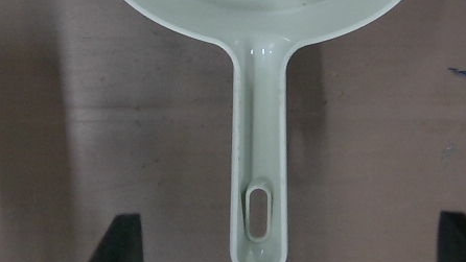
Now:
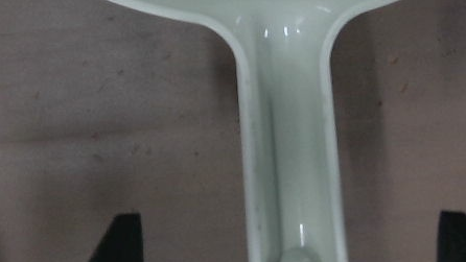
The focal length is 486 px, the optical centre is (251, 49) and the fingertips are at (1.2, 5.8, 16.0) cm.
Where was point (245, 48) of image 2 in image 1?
[238, 59]
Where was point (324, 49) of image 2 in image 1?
[283, 64]
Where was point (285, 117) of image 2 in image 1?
[259, 102]
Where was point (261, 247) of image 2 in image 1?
[239, 173]
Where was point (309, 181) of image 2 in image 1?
[270, 140]
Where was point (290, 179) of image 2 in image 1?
[259, 138]
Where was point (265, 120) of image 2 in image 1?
[247, 102]
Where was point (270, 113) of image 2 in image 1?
[250, 99]
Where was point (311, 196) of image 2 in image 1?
[270, 149]
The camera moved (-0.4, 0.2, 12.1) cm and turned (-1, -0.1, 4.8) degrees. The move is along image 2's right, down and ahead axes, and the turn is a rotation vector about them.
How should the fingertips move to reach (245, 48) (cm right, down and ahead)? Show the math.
In image 1: (238, 59)
Lens distortion: small
With the camera's turn undone = (238, 59) rotated by (1, 0.1, -4.8) degrees = (239, 52)
Parallax in x = 239 - 245 = -6 px, too small to triangulate
Depth ~ 15.3 cm
Right of the camera = (x - centre x) * depth / focal length = (245 - 251) * 15.3 / 486 = -0.2 cm
Down from the camera = (y - centre y) * depth / focal length = (48 - 49) * 15.3 / 486 = 0.0 cm
From the fingertips = (right, down, depth) - fingertips = (-0.2, 0.0, 15.3) - (1.2, 5.8, 16.0) = (-1.4, -5.8, -0.7) cm
Between the fingers? no
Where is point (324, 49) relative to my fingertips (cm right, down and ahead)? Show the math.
In image 1: (283, 64)
Lens distortion: small
With the camera's turn undone = (283, 64) rotated by (1, 0.1, -4.8) degrees = (285, 53)
Parallax in x = 285 - 324 = -39 px
Pixels from centre = 285 - 251 = 34 px
Depth = (focal length * move right - pixels from centre * move ahead) / parallax = (486 * (-0.4) - 34 * 12.1) / (-39) = (-194.4 - 411.4) / (-39) = -605.8 / (-39) = 15.5 cm
Right of the camera = (x - centre x) * depth / focal length = (324 - 251) * 15.5 / 486 = 2.3 cm
Down from the camera = (y - centre y) * depth / focal length = (49 - 49) * 15.5 / 486 = 0.0 cm
From the fingertips = (right, down, depth) - fingertips = (2.3, 0.0, 15.5) - (1.2, 5.8, 16.0) = (1.1, -5.8, -0.5) cm
Between the fingers? no
